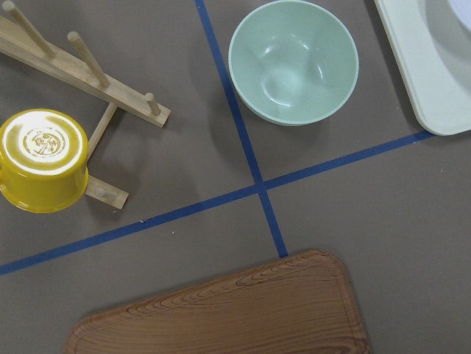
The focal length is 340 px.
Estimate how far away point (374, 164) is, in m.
0.397
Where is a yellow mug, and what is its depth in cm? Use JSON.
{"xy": [43, 143], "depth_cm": 27.4}
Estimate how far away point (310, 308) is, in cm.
35.9
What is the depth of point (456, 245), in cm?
39.0
